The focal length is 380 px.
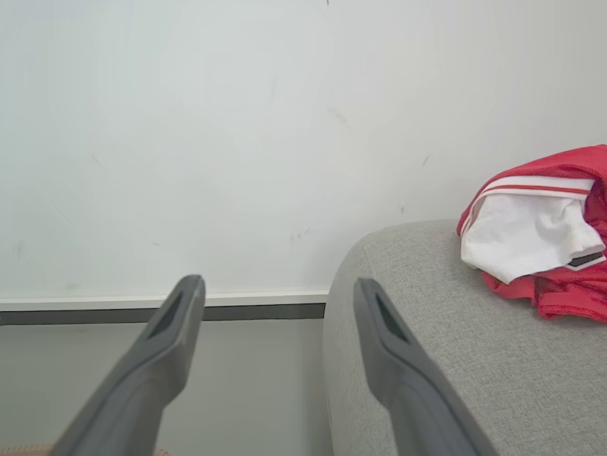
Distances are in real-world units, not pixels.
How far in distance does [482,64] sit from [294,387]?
0.62 m

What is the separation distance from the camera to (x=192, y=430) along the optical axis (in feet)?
1.92

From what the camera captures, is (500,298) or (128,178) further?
(128,178)

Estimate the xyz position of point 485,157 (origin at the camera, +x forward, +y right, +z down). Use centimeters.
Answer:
(69.6, 31.9, -12.3)

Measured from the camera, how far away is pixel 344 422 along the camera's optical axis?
1.157 feet

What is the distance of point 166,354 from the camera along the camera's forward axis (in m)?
0.08

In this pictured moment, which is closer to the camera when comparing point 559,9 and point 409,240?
point 409,240

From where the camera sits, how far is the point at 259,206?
71.7 centimetres

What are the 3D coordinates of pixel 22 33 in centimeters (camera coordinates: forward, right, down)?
(57.7, -43.4, -30.1)

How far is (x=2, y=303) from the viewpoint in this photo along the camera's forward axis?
0.78 m

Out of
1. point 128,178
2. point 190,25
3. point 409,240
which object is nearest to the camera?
point 409,240

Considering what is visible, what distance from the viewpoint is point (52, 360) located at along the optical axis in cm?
71.6

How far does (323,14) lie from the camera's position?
1.940ft

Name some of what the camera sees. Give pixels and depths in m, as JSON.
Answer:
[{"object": "grey seat", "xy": [565, 405], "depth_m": 0.226}]

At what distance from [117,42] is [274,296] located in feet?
1.74

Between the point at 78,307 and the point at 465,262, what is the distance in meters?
0.78

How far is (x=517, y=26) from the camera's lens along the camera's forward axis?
609mm

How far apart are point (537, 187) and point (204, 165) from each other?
20.55 inches
